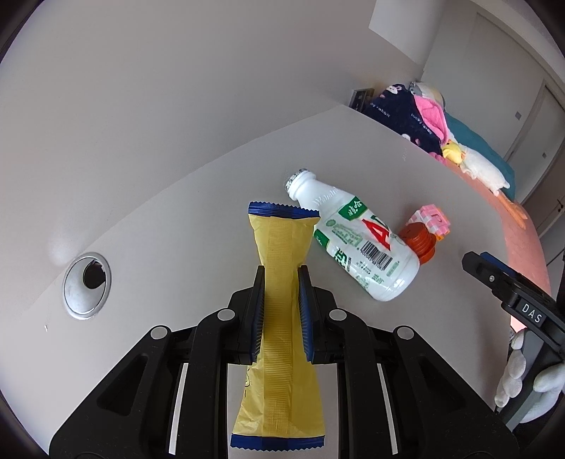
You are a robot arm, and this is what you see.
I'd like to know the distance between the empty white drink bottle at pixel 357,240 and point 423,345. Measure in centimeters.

11.6 centimeters

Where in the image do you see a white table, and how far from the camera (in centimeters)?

177,247, 17.1 centimeters

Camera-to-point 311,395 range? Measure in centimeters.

8.8 centimeters

